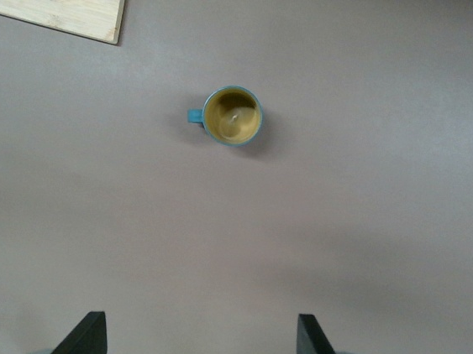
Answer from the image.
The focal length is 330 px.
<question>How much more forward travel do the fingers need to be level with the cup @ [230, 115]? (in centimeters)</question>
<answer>39.6 centimeters</answer>
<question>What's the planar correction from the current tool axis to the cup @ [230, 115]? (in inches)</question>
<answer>0.8 inches right and 6.3 inches up</answer>
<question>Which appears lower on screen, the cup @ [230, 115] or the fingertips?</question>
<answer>the fingertips</answer>
